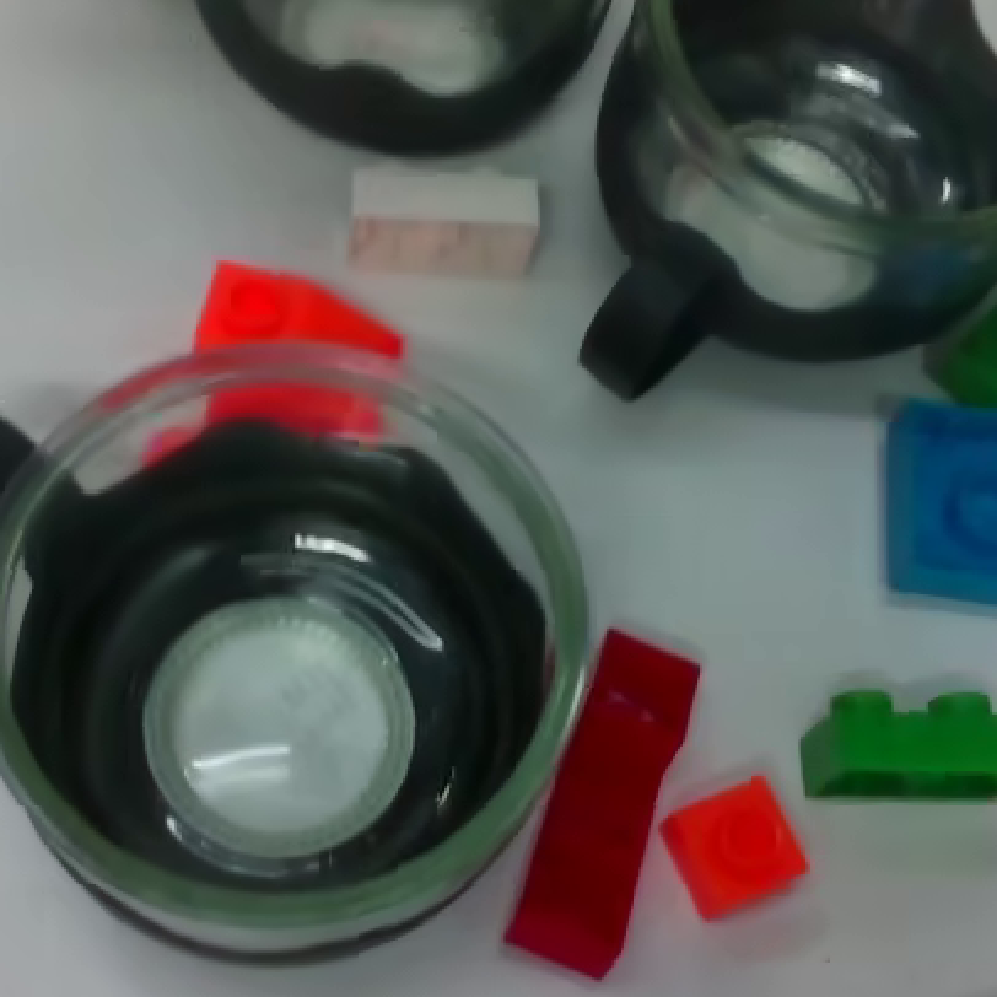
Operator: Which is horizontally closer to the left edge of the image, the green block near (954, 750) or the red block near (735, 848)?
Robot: the red block
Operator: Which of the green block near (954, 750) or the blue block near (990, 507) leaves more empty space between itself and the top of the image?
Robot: the green block
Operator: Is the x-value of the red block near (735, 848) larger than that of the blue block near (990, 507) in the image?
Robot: no
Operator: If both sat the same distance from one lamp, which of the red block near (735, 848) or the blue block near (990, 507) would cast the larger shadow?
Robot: the blue block
